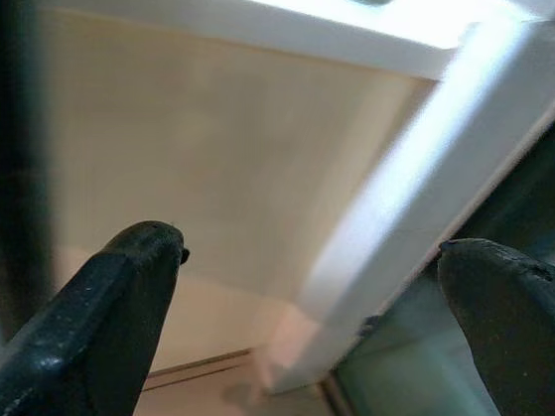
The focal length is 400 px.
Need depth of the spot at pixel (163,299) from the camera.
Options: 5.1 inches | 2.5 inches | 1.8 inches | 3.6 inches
3.6 inches
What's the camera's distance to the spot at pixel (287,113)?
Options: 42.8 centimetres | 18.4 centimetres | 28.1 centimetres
42.8 centimetres
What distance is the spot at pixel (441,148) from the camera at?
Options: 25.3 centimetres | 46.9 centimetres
46.9 centimetres
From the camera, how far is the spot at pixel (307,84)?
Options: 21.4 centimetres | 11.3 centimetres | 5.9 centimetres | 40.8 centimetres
40.8 centimetres
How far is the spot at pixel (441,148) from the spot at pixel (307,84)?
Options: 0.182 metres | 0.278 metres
0.182 metres
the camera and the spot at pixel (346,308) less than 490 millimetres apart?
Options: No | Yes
No
